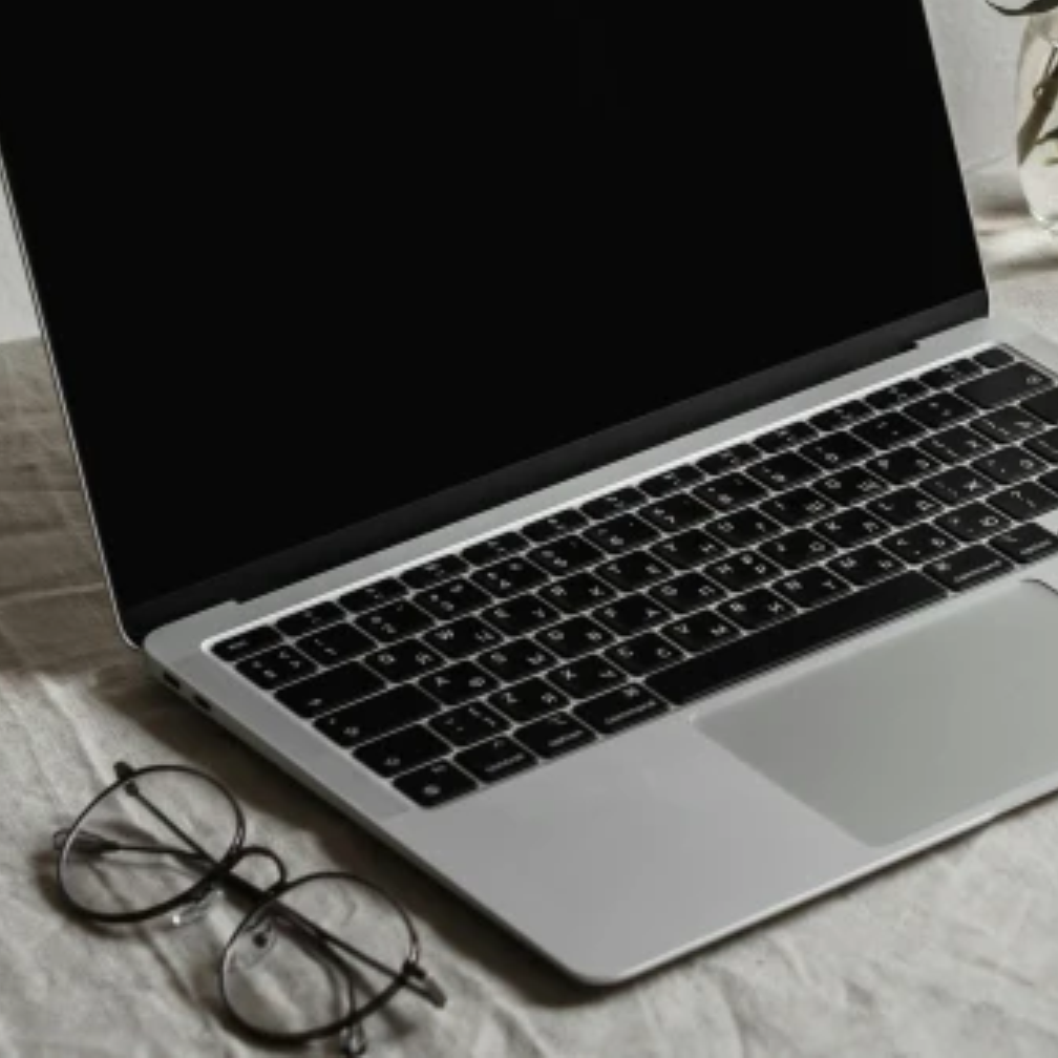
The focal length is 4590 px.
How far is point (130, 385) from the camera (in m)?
1.21
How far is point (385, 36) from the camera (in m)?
1.25
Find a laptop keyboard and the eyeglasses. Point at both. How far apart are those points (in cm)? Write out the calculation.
Laptop keyboard: at (703, 577), depth ≈ 124.3 cm
Eyeglasses: at (284, 917), depth ≈ 112.5 cm
Gap across the image ≈ 12.0 cm
Depth gap = 124.3 - 112.5 = 11.8 cm
Total distance = sqrt(gap across the image^2 + depth gap^2) = sqrt(12.0^2 + 11.8^2) = 16.8 cm
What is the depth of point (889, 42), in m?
1.34
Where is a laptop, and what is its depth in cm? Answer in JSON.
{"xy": [599, 332], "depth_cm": 129.0}
